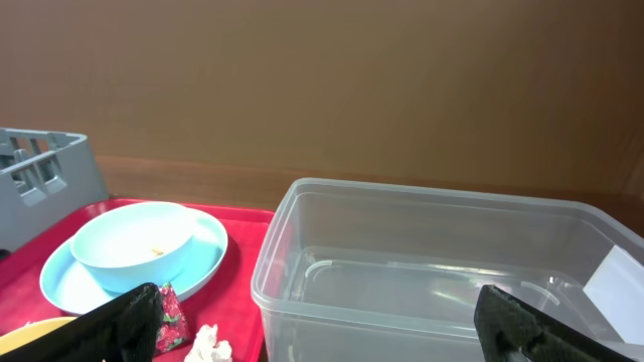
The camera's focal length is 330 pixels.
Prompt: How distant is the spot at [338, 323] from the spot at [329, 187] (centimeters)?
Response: The distance is about 17.0 cm.

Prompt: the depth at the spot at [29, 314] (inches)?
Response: Looks like 12.0 in.

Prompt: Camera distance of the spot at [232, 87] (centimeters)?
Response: That's 57.9 cm.

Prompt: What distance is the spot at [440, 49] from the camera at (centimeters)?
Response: Depth: 52.0 cm.

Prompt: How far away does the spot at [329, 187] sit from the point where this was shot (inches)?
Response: Looks like 13.7 in.

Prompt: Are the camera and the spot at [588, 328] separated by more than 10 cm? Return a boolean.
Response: True

